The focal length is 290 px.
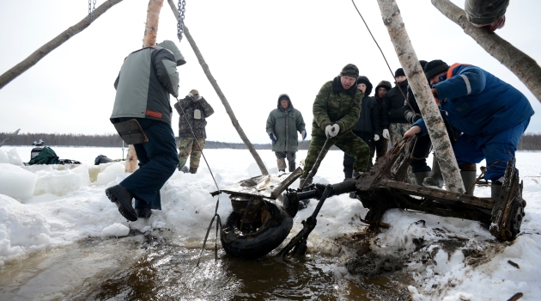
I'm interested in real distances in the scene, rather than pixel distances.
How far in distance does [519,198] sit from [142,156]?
3.33m

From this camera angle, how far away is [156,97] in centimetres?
296

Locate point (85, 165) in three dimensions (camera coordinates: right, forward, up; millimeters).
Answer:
(-3732, 5750, -303)

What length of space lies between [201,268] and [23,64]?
4.69m

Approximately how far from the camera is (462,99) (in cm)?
279

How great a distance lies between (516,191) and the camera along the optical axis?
175cm

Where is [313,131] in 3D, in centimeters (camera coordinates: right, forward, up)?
(65, 430, 29)

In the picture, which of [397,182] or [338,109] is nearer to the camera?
[397,182]

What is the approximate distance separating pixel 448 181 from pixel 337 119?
1875mm

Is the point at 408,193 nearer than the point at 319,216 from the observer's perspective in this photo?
Yes

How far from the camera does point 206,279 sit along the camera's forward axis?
186 cm

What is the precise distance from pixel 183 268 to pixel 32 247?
1305 mm

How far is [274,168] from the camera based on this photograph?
26.6ft

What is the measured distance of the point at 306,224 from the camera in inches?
87.4

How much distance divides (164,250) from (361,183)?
1796 mm

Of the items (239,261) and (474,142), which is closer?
(239,261)

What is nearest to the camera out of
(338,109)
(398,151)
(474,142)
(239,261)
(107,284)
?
(107,284)

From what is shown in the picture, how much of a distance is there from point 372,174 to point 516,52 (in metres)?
1.52

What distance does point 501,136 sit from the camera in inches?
105

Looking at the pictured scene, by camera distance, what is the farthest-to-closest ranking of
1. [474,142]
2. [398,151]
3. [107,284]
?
[474,142], [398,151], [107,284]

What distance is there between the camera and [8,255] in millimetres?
2092

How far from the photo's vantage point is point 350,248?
95.7 inches

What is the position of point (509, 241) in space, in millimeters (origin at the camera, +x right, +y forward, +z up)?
(1500, 1788, -568)
